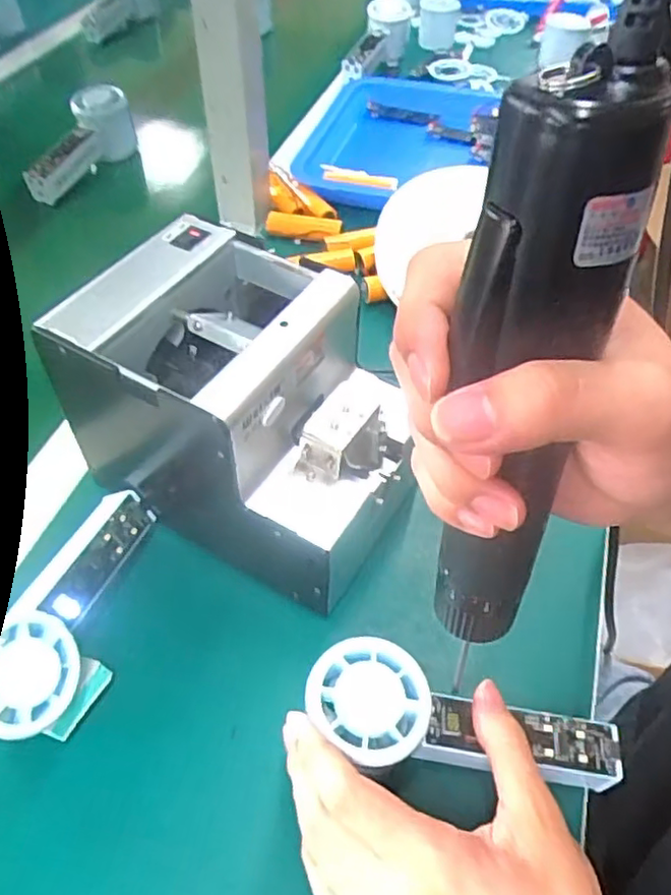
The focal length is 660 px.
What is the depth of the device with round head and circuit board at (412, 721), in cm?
31.7
